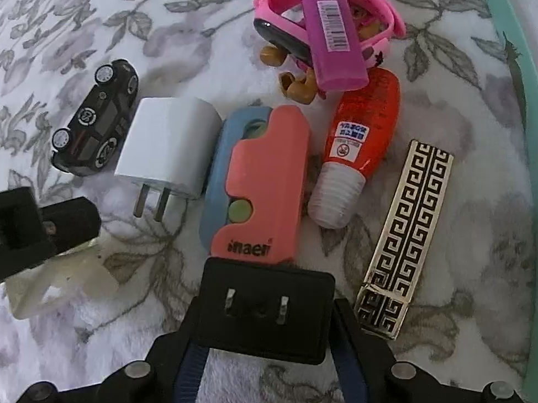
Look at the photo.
1. On the horizontal interval spanning the centers of the pink toy and the cream clip, which end, left or right, is the pink toy at? Format: JSON
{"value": "right"}
2. If the black plug adapter and the cream clip swapped places, would the black plug adapter end up farther left in the picture? Format: JSON
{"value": "yes"}
3. Project the centers of the red bottle located at 363,137 and the white charger onto the image's horizontal axis. Which end of the resulting interval, left or right, comes from the white charger? Format: JSON
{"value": "left"}
4. If the black plug adapter and the red bottle located at 363,137 swapped places, on which side of the black plug adapter would the red bottle located at 363,137 then be in the image, left or right? Format: JSON
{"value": "left"}
5. The white charger would fall on which page of a book spread, right or left, if the image is printed as-is? Format: JSON
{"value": "left"}
